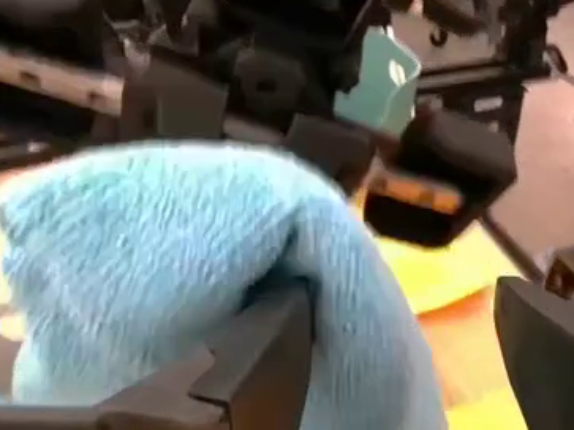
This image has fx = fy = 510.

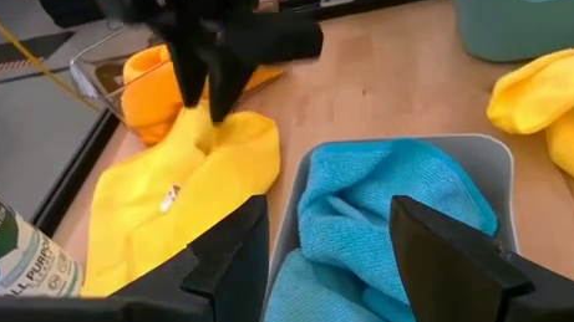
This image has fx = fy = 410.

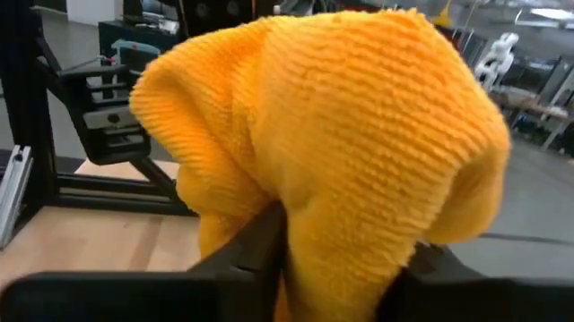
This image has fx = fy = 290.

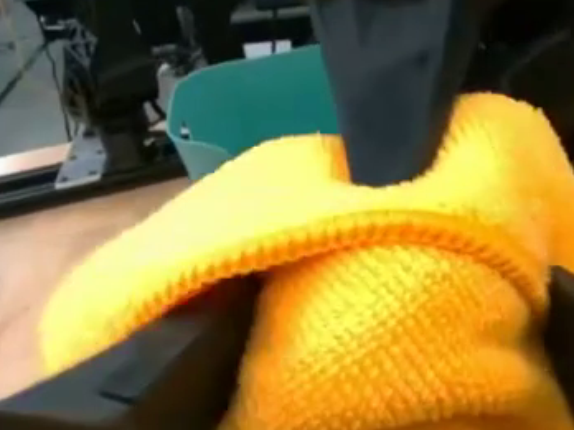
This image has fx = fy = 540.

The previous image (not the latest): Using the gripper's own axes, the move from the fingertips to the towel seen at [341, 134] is 0.0 inches right, 1.5 inches up and 1.3 inches back.
